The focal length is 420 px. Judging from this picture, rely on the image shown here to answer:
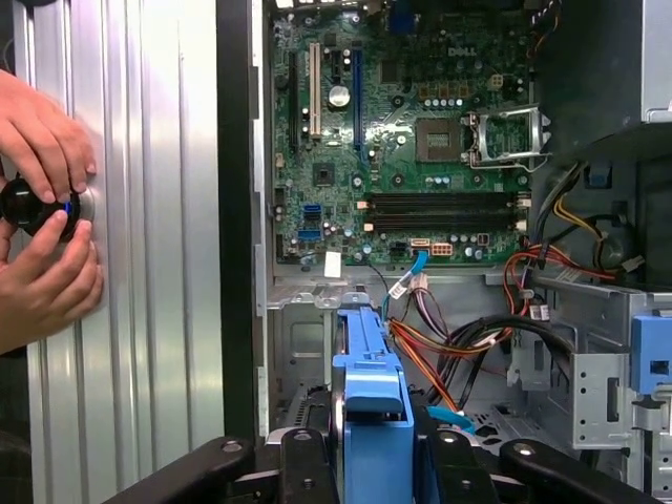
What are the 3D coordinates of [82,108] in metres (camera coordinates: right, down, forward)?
(-0.263, -0.154, 0.426)

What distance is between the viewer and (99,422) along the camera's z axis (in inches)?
17.24

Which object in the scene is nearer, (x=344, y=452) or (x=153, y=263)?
(x=344, y=452)

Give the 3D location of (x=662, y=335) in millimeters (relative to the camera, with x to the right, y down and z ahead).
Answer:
(194, 47, 244)

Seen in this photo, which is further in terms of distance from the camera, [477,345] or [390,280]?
[390,280]

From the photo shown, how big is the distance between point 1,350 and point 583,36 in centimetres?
60.5

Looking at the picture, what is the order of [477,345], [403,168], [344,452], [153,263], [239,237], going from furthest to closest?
[153,263], [403,168], [477,345], [239,237], [344,452]

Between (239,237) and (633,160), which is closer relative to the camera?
(239,237)

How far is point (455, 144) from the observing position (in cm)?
39.7

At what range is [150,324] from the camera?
1.426 feet

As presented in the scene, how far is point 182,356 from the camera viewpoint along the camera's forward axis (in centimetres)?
43.3

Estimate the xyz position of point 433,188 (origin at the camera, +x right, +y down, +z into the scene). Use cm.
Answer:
(9.4, -6.6, 40.1)

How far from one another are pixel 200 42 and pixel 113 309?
29.0cm

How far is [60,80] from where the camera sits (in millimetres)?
426

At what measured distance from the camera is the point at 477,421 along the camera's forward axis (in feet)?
1.30

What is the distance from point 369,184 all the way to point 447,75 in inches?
5.07

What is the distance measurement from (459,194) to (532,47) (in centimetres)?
15.6

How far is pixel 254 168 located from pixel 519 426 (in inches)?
12.86

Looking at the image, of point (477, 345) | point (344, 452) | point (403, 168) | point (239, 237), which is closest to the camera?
point (344, 452)

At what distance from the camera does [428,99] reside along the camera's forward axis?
398mm

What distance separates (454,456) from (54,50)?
1.728 ft

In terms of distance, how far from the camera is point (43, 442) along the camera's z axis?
44.0 cm

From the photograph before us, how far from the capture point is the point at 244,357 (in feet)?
0.83
